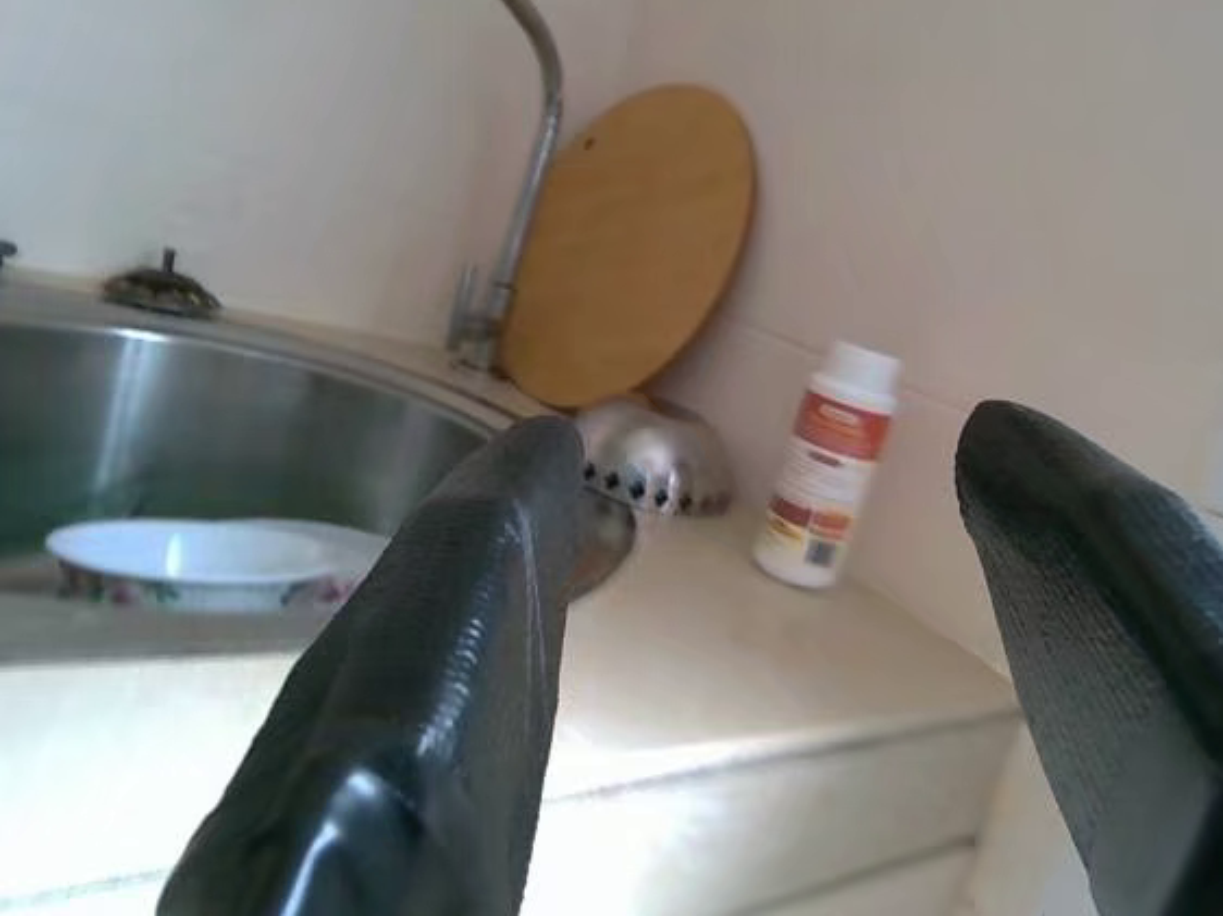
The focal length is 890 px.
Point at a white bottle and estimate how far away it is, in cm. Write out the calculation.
Pixel: (828, 468)
Opposite edges: (789, 584), (867, 348)
Apparent size = sqrt((867 - 789)**2 + (584 - 348)**2) = 249 px
Real size ~ 13.2 cm
Distance = focal length * real size / apparent size = 890 * 13.2 / 249 = 47.2 cm
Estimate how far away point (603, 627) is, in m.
0.358
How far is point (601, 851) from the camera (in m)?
0.252
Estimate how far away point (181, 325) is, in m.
0.586
